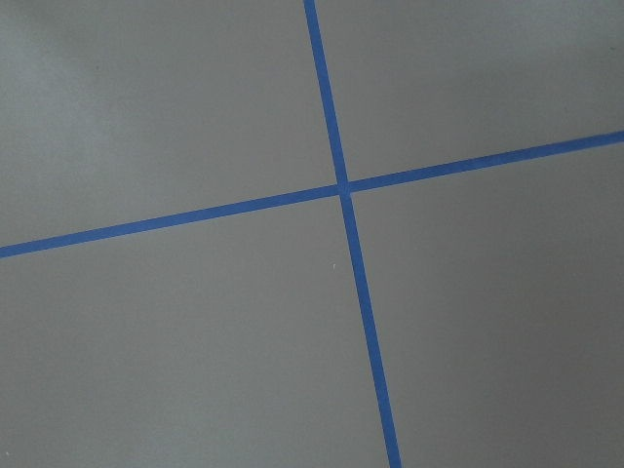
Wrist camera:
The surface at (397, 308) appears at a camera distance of 39.7 cm.
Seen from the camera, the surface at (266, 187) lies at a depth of 41.3 cm.
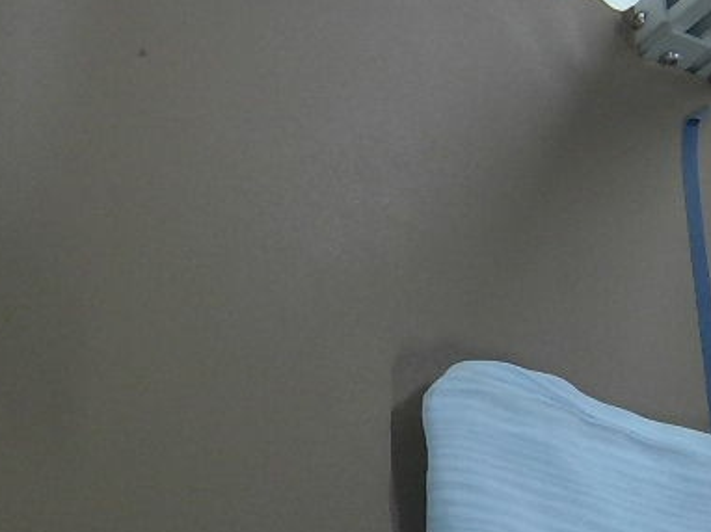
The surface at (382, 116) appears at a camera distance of 38.5 cm.
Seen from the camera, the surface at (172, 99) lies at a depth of 34.4 cm.
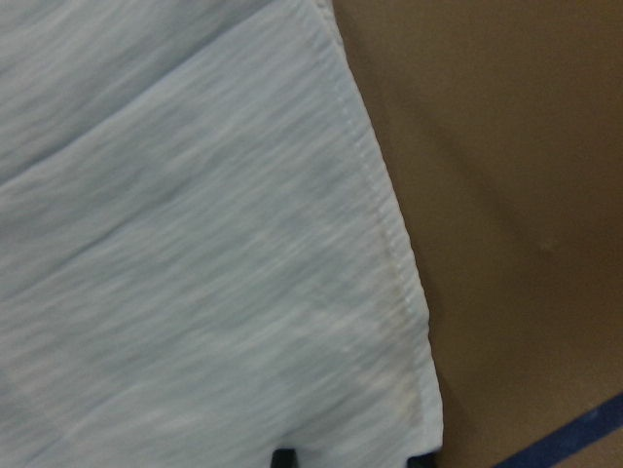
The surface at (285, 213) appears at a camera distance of 14.4 cm.
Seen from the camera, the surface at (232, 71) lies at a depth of 14.4 cm.
